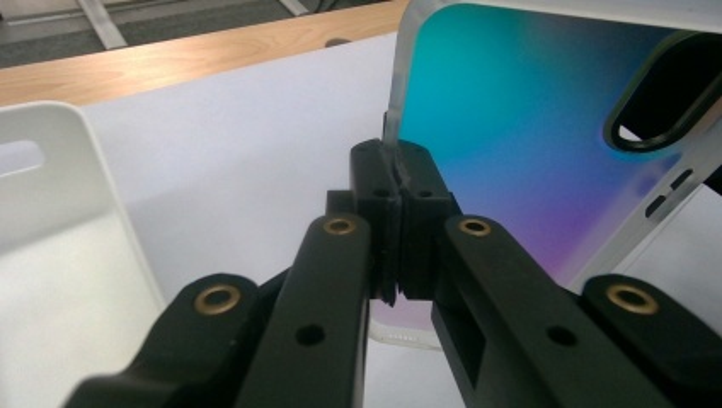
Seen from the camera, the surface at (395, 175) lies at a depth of 10.0 centimetres.
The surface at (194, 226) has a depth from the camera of 27.9 centimetres.
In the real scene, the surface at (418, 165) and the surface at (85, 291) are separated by 24.2 centimetres, point to point.
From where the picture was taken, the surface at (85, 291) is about 23.4 centimetres away.
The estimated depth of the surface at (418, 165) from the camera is 10.2 centimetres.
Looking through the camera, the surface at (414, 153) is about 11.0 centimetres away.
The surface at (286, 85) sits 39.4 centimetres from the camera.
